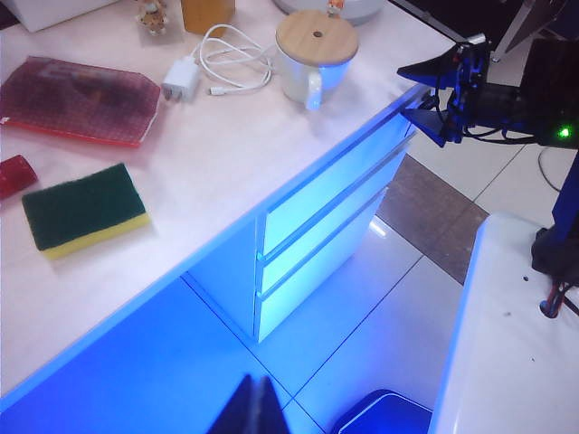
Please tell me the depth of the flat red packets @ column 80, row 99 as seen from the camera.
18.9in
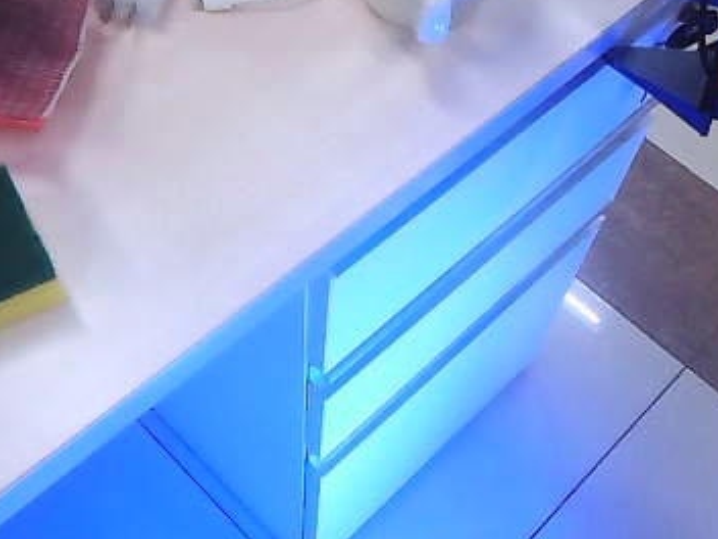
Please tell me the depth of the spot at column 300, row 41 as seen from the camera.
21.7in
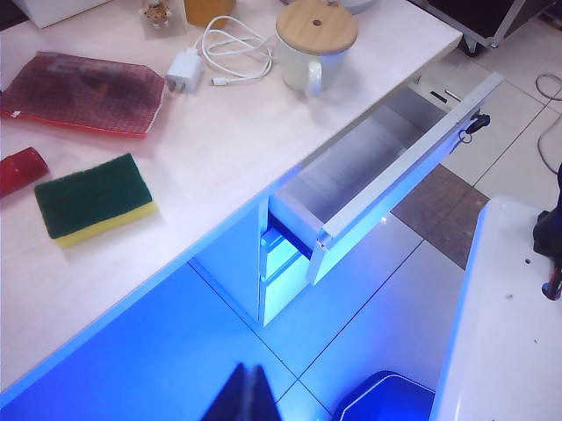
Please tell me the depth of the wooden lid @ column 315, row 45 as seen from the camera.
19.1in
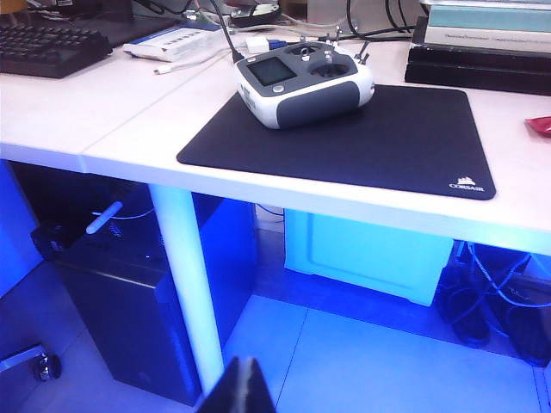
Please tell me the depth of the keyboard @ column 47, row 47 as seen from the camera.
26.3in
